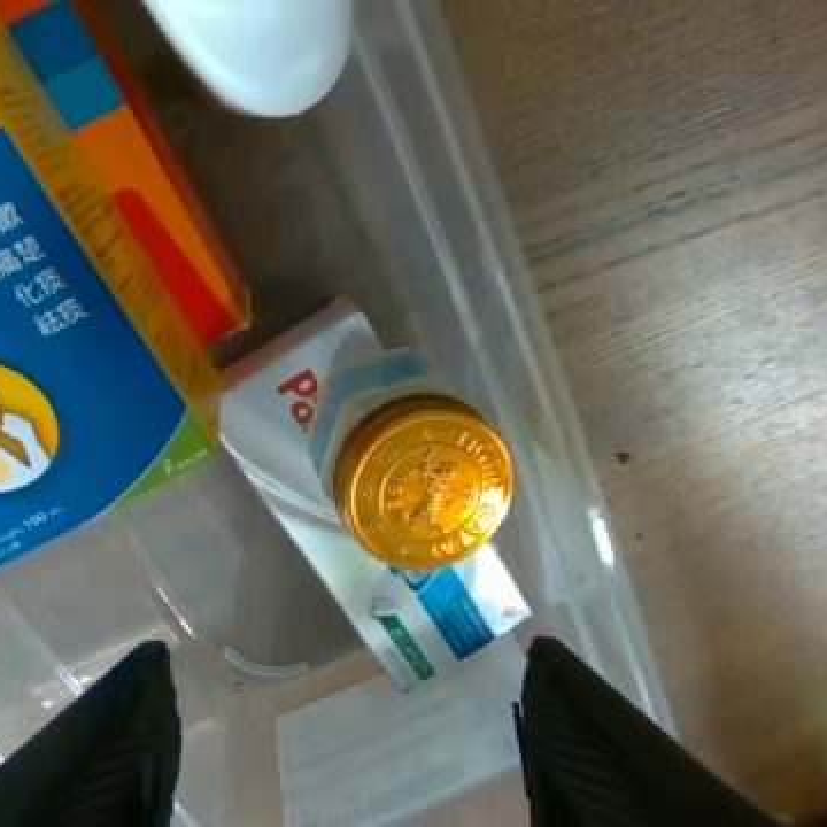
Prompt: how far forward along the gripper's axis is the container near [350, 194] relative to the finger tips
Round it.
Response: 15 centimeters.

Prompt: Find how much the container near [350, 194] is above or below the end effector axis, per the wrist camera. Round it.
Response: Up 3 centimeters.

